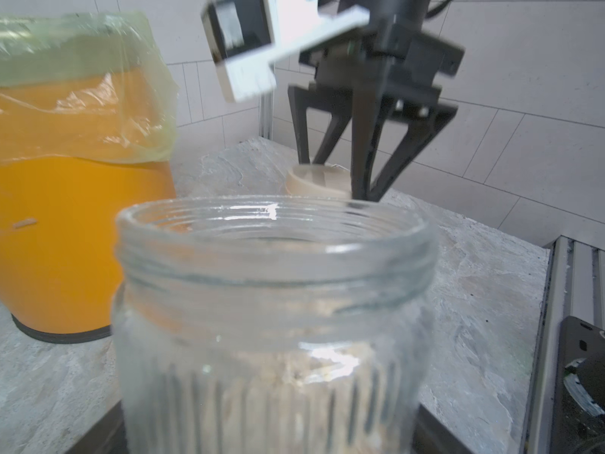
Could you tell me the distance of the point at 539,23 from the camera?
1.457 feet

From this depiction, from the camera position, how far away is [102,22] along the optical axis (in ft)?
0.529

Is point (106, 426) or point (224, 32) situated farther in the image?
point (224, 32)

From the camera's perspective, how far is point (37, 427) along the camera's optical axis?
19.0 cm

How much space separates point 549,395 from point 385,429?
333mm

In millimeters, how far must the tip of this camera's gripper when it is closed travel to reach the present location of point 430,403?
245

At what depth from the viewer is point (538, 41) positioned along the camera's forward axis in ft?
1.479

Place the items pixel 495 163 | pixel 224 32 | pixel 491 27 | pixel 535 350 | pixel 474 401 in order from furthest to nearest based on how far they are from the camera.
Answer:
pixel 495 163 > pixel 491 27 > pixel 535 350 > pixel 474 401 > pixel 224 32

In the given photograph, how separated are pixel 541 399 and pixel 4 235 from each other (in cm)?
50.9

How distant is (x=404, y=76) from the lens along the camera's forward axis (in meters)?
0.162

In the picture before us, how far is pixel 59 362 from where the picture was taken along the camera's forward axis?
0.231 meters

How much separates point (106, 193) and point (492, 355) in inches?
17.02

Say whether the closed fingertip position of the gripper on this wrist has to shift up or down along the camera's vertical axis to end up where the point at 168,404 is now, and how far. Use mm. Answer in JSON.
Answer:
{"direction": "up", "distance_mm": 21}

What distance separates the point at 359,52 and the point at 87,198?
0.228 metres

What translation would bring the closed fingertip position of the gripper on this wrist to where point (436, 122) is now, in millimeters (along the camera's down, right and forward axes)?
(-121, 103, 100)

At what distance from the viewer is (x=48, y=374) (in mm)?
221

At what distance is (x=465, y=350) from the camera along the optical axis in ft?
1.036

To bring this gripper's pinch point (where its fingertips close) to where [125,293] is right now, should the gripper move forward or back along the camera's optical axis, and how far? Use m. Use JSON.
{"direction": "back", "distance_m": 0.027}

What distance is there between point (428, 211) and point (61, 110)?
56.3 centimetres

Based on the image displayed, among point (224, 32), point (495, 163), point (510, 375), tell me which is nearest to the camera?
point (224, 32)

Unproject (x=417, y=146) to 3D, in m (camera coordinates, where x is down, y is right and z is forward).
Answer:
(-0.053, 0.080, 0.198)

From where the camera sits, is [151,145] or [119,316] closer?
[119,316]

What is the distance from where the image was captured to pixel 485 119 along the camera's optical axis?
1.707 feet

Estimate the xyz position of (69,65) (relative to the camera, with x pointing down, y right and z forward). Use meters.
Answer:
(-0.095, -0.146, 0.144)

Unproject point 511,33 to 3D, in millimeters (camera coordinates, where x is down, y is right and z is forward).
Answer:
(-283, 323, 463)

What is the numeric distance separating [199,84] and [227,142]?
0.159m
